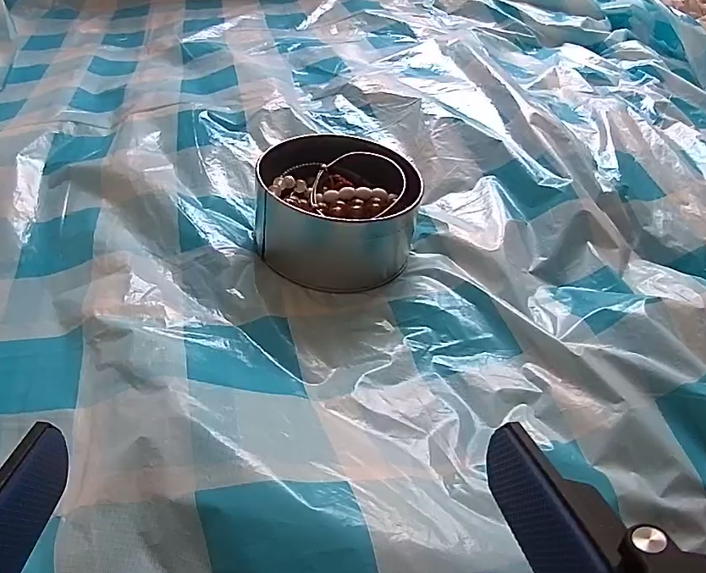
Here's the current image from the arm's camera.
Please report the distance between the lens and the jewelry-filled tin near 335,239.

27cm.

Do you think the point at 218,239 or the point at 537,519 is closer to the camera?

The point at 537,519.

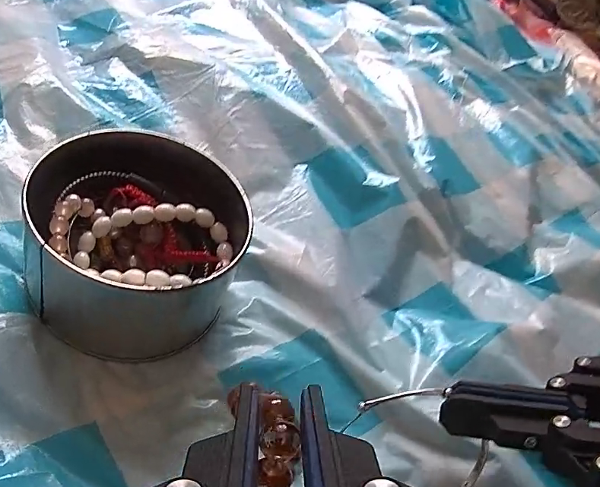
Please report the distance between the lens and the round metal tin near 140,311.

16cm.

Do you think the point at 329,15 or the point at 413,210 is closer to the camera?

The point at 413,210.

